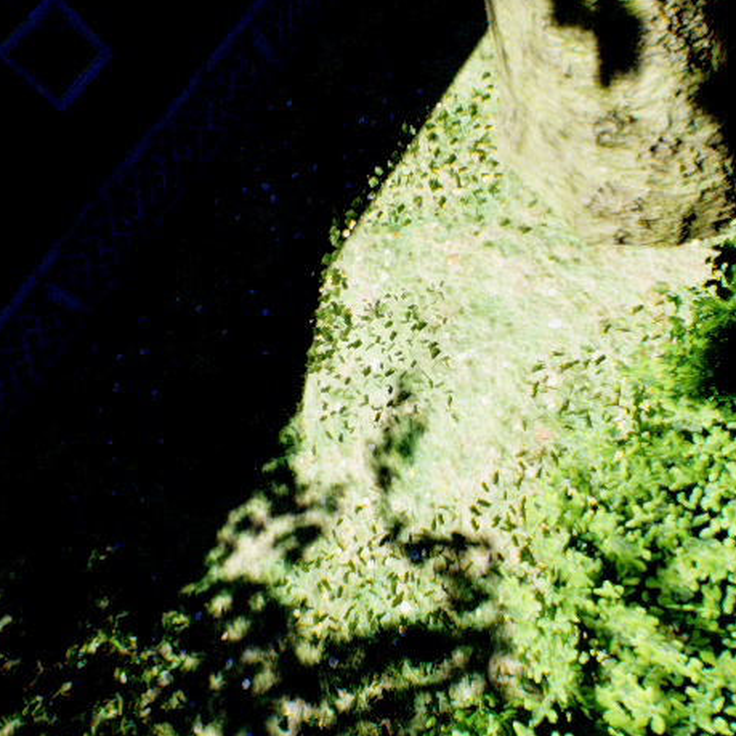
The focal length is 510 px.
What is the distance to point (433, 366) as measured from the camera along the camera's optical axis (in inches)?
173

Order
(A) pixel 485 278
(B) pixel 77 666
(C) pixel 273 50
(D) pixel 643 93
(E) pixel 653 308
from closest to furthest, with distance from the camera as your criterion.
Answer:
(D) pixel 643 93, (E) pixel 653 308, (A) pixel 485 278, (B) pixel 77 666, (C) pixel 273 50

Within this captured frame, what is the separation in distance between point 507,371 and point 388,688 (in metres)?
2.58

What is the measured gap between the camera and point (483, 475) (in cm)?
404

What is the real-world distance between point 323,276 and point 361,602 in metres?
3.12

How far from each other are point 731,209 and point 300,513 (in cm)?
436

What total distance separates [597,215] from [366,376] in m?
2.38

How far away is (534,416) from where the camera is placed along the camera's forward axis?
12.7 ft

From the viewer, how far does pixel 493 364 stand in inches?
165

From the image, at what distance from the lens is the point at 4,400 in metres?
7.98

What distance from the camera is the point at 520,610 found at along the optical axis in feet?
7.78

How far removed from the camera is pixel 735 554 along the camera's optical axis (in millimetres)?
2053

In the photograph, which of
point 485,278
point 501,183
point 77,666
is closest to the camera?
point 485,278

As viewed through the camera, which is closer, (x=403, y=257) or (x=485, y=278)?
(x=485, y=278)

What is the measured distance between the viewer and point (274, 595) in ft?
15.5

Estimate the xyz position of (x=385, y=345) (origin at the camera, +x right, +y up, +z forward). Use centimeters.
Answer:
(17, 22, 474)

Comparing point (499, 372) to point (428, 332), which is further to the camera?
point (428, 332)

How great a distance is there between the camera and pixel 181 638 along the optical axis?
4938 millimetres

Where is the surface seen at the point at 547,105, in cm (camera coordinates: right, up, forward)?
(142, 208, 388)

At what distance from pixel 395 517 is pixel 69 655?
3652 millimetres

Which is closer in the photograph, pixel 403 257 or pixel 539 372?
pixel 539 372

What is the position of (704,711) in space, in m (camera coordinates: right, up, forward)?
(1.26, -1.27, 1.92)

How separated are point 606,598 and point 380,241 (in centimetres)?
399
